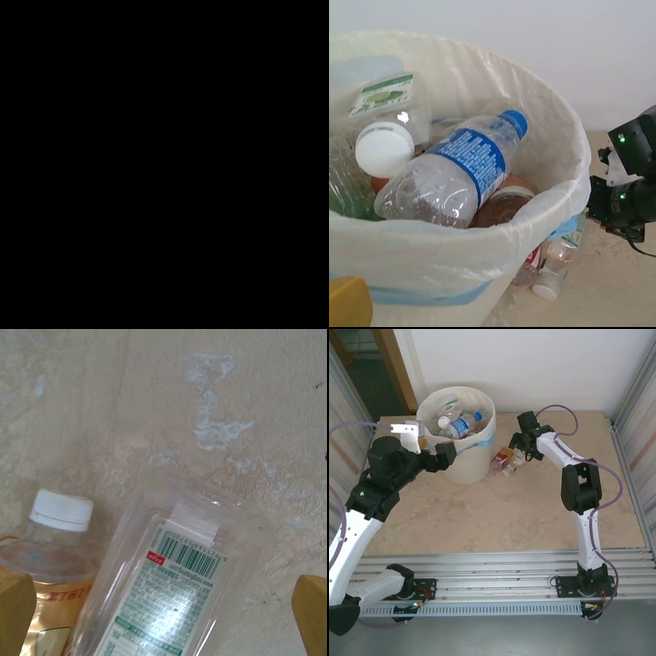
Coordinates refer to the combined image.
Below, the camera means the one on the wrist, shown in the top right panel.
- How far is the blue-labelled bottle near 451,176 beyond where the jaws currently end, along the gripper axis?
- 12.6 centimetres
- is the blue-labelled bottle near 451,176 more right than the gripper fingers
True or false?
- false
